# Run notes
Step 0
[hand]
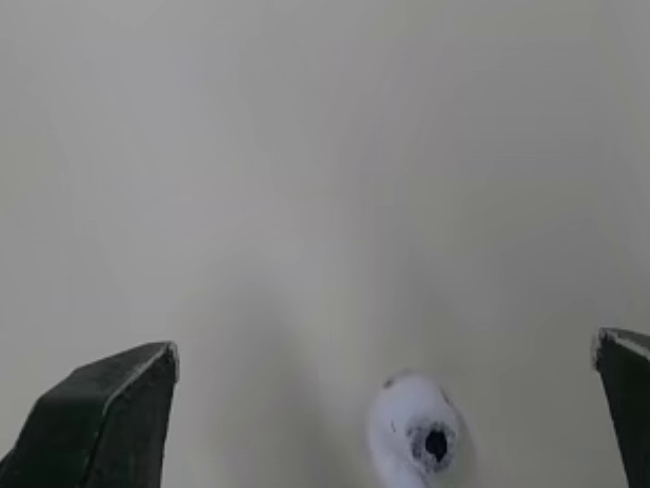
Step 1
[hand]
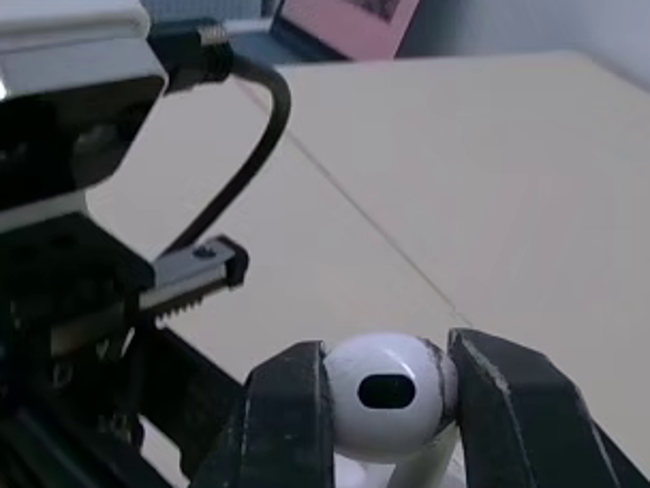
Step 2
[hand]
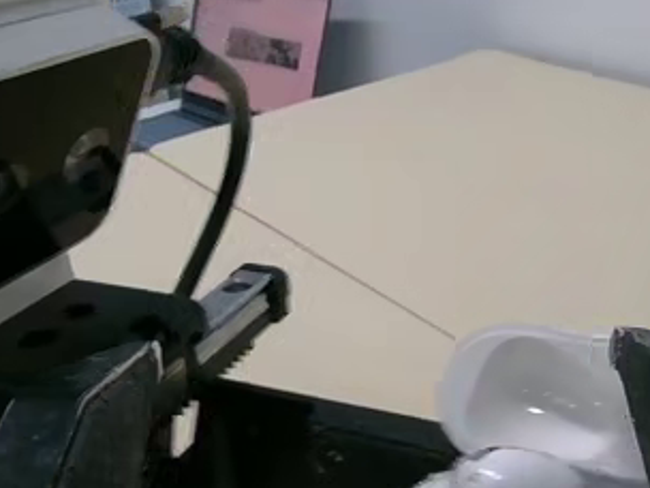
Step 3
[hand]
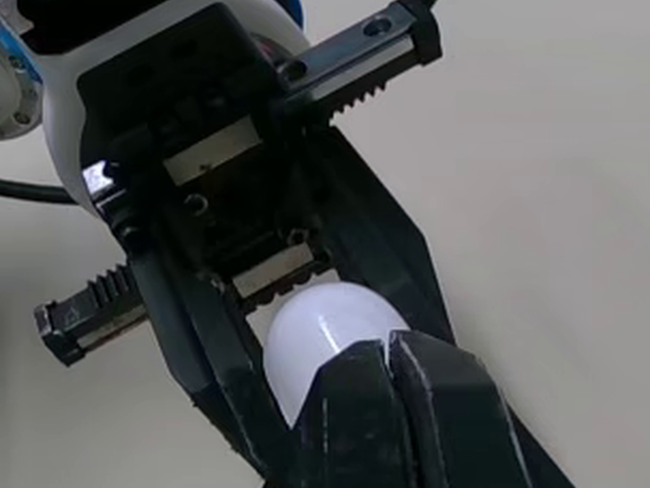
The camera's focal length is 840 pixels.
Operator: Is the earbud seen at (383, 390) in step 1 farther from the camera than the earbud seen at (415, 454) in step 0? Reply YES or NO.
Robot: NO.
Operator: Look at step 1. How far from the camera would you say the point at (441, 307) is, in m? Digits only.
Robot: 0.446
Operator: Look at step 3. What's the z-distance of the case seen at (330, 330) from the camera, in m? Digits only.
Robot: 0.107
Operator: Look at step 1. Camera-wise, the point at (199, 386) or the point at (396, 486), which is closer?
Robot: point at (396, 486)
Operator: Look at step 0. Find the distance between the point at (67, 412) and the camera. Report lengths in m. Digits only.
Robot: 0.074
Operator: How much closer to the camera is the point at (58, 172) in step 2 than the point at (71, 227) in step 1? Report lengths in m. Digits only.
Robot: 0.070
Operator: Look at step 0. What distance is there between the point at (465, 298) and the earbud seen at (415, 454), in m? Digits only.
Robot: 0.030
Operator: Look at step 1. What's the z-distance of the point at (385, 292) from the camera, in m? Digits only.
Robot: 0.451
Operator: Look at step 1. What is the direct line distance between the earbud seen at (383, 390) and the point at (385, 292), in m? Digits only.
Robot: 0.358
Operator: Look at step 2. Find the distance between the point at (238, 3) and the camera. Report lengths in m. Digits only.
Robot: 1.115
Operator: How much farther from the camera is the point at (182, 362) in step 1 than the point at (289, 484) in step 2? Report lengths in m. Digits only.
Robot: 0.065
